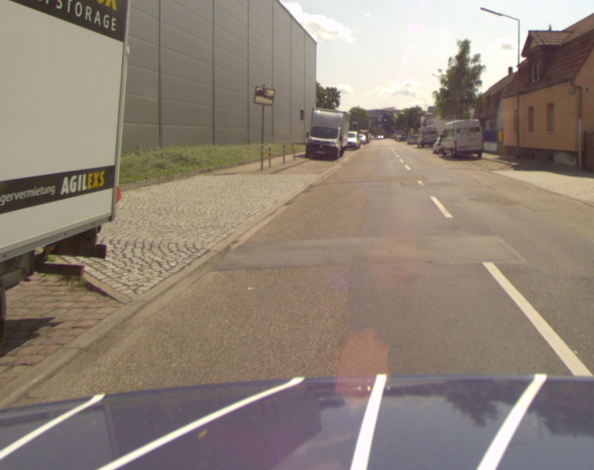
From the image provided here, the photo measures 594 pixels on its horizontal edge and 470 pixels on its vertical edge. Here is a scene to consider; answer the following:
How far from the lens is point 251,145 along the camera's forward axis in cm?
2688

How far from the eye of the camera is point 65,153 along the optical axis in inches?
157

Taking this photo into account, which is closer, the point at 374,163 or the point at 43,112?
the point at 43,112

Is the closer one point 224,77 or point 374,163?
point 224,77

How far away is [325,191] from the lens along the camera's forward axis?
14.4m

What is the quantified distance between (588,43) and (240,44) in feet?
59.3

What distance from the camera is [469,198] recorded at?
35.2 ft

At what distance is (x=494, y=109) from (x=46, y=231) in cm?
5315

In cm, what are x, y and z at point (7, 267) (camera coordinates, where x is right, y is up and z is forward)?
(-184, -16, 362)

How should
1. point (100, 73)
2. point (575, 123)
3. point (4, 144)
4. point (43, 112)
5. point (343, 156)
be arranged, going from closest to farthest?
1. point (4, 144)
2. point (43, 112)
3. point (100, 73)
4. point (575, 123)
5. point (343, 156)

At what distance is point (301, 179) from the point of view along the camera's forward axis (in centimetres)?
1769

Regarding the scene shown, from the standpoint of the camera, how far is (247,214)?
1047cm

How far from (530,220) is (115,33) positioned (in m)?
7.07

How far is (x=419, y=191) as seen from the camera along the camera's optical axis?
1207 cm

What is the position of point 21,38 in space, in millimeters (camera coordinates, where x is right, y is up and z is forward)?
(-1764, 1306, 3273)

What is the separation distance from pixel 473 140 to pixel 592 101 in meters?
10.9

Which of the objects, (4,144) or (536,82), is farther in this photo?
(536,82)

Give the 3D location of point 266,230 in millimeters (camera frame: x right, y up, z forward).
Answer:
(-457, 126, 8946)

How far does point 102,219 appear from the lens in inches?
184

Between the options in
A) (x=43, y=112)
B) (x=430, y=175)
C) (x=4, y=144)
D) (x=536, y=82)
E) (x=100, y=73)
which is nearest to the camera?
(x=4, y=144)

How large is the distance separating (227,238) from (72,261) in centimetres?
360

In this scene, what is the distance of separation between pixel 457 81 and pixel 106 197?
50.9 meters

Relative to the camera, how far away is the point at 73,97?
3.90 meters
